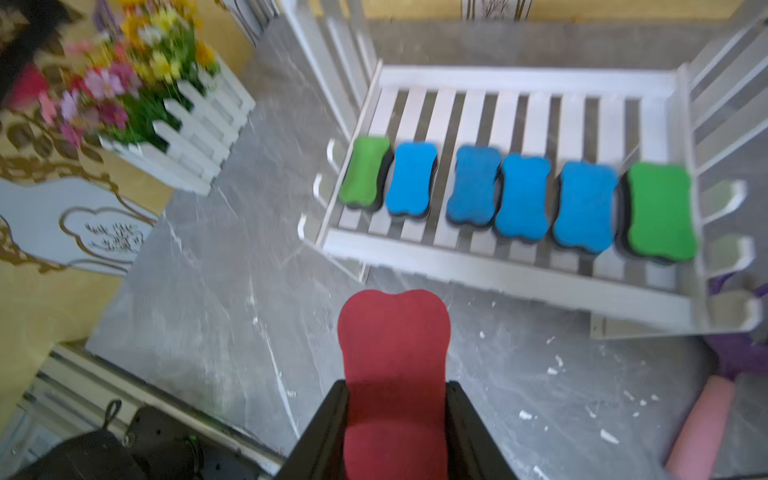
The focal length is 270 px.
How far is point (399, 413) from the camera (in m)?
0.087
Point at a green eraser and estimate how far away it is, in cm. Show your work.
Position in the image: (365, 176)
Endpoints: (358, 208), (373, 136)
Apparent span = √((373 − 358)² + (208 − 136)²) = 74 px
Real span ≈ 7.2 cm
Depth = focal length × real span ÷ apparent span = 270 × 7.2 ÷ 74 = 26.3 cm
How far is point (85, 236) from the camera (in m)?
0.424
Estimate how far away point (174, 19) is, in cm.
36.7
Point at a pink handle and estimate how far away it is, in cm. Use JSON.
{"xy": [697, 424], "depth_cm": 25.5}
